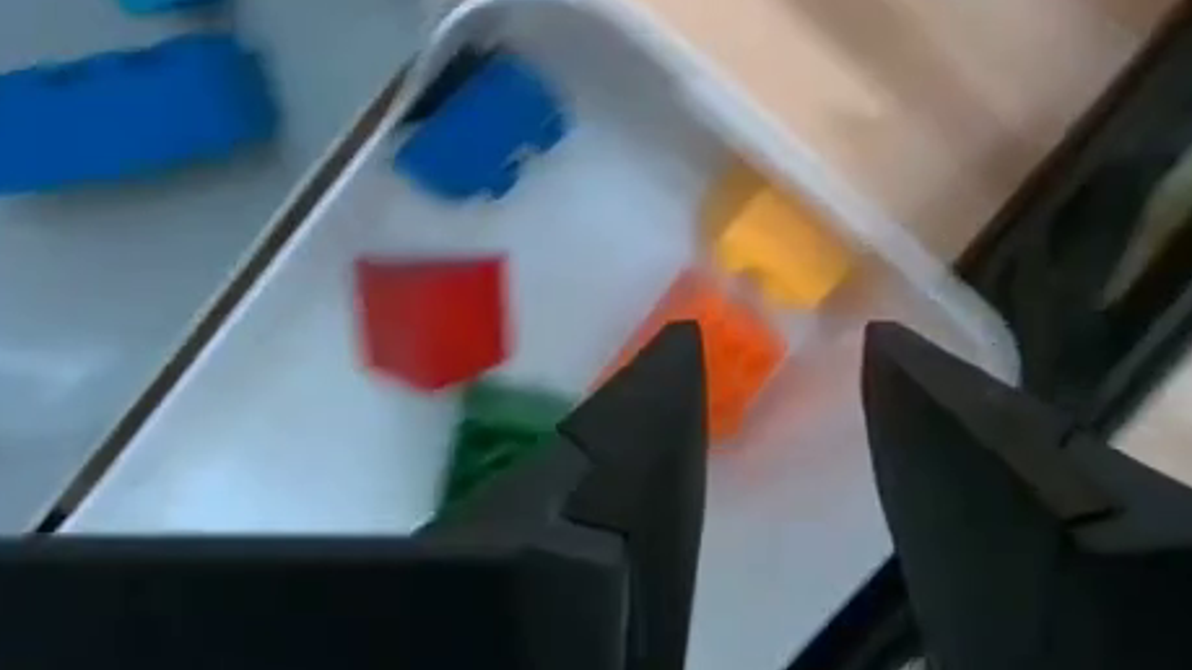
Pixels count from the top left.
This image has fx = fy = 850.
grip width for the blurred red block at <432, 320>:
1.5 inches
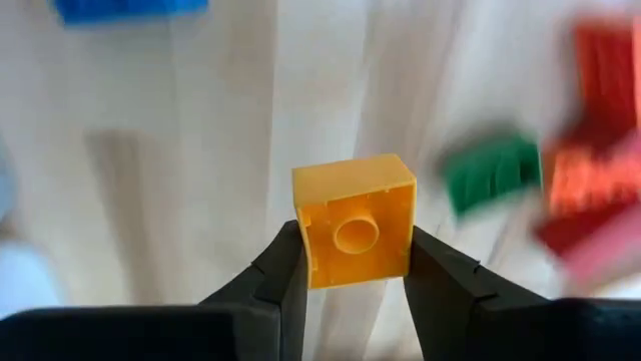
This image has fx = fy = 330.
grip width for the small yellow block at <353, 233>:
1.2 inches
